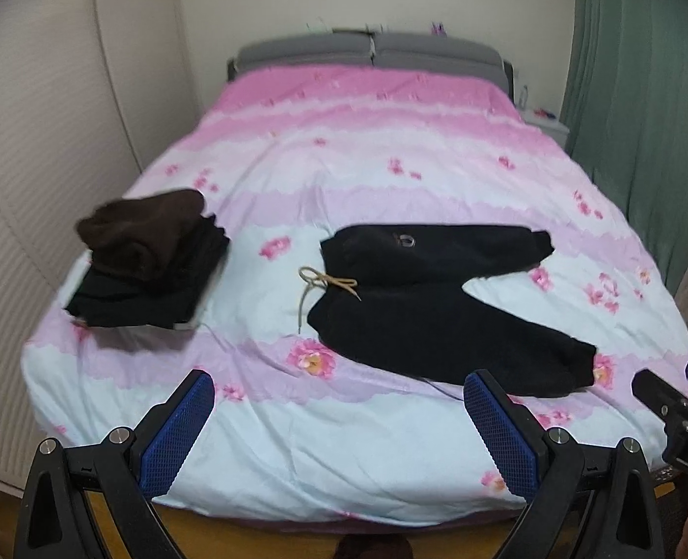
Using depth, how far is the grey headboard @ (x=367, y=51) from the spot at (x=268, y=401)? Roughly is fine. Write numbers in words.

one thousand nine hundred forty-three millimetres

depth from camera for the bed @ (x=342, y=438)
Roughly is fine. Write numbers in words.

three hundred fifty millimetres

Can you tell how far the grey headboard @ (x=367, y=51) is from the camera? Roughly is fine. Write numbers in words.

one thousand four hundred seventy-nine millimetres

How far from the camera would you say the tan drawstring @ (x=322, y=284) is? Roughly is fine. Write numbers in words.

five hundred twenty-eight millimetres

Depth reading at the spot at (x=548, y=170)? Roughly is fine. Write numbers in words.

seven hundred fifty-six millimetres

